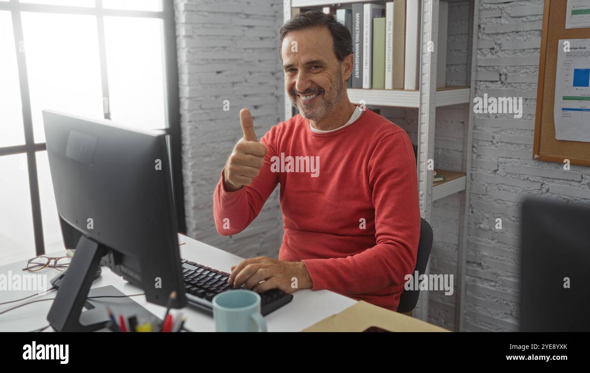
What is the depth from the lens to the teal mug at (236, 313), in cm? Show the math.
Opposite edges: (212, 310), (261, 310)
Physical size across the line of sight ≈ 8.4 cm
Size in pixels = 261 − 212 = 49 px
Focal length ≈ 490 px
Depth = focal length × physical size ÷ size in pixels = 490 × 8.4 ÷ 49 = 84.0 cm
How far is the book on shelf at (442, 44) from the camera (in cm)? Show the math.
Opposite edges: (443, 1), (440, 88)
Physical size across the line of sight ≈ 37.4 cm
Size in pixels = √((443 − 440)² + (88 − 1)²) = 87 px
Depth = focal length × physical size ÷ size in pixels = 490 × 37.4 ÷ 87 = 210.6 cm
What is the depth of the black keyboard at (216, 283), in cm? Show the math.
Opposite edges: (181, 266), (290, 301)
Physical size across the line of sight ≈ 25.9 cm
Size in pixels = √((290 − 181)² + (301 − 266)²) = 114 px
Depth = focal length × physical size ÷ size in pixels = 490 × 25.9 ÷ 114 = 111.3 cm
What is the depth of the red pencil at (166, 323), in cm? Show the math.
Opposite edges: (169, 314), (164, 332)
Physical size across the line of sight ≈ 3.1 cm
Size in pixels = √((169 − 164)² + (332 − 314)²) = 19 px
Depth = focal length × physical size ÷ size in pixels = 490 × 3.1 ÷ 19 = 79.9 cm
